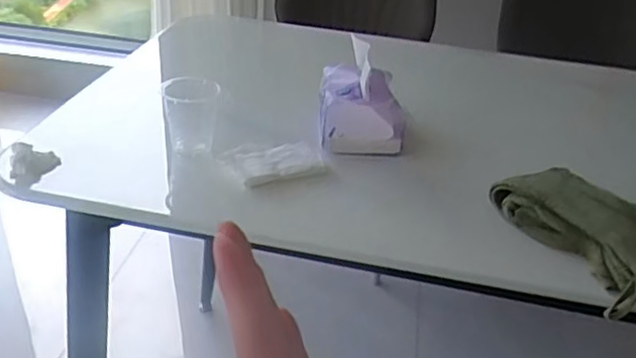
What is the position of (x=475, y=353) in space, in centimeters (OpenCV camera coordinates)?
(40.3, 44.5, 159.8)

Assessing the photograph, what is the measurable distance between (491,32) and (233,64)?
2.697 ft

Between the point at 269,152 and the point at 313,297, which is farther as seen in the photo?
the point at 313,297

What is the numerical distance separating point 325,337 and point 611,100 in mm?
1051

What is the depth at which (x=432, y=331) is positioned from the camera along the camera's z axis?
1.623 m

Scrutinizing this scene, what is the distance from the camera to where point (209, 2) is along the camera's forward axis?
209.5 cm

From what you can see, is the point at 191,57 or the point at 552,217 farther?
the point at 191,57

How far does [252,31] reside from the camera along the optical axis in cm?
203.1

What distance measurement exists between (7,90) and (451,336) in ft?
6.153

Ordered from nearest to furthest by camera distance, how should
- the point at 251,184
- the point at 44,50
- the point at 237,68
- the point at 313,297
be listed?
the point at 251,184, the point at 313,297, the point at 237,68, the point at 44,50

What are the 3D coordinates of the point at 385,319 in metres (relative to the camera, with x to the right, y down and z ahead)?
(0.182, 0.380, 1.696)

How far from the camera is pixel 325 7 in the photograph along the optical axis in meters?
1.761

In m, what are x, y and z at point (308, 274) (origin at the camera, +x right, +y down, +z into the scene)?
(-0.028, 0.275, 1.795)

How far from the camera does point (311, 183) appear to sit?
0.746 meters

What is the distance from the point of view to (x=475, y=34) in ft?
6.168

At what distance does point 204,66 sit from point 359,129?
143.0 centimetres

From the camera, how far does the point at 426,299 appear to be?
1.593 m

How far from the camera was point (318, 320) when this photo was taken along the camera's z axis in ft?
5.928

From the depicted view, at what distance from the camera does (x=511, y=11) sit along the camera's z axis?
179.8 cm

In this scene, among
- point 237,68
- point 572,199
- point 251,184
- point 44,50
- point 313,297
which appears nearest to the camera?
point 572,199

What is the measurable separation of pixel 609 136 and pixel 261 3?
1.393 metres

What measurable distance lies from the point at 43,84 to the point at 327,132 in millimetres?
1970

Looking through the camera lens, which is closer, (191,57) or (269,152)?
(269,152)
